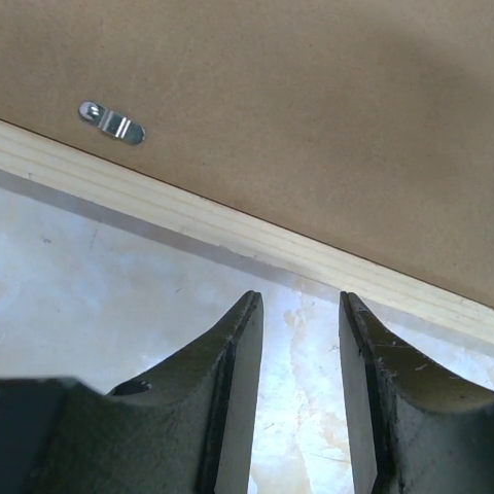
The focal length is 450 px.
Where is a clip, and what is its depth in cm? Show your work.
Position in the image: (112, 121)
Endpoints: (79, 107), (143, 139)
Span in pixels = √((143 - 79)² + (139 - 107)²) = 72 px
Actual span ≈ 2.4 cm
Distance = focal length × actual span / span in pixels = 450 × 2.4 / 72 = 15.0 cm
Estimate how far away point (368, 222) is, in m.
0.192
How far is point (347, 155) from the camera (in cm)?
18.6
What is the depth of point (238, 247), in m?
0.168
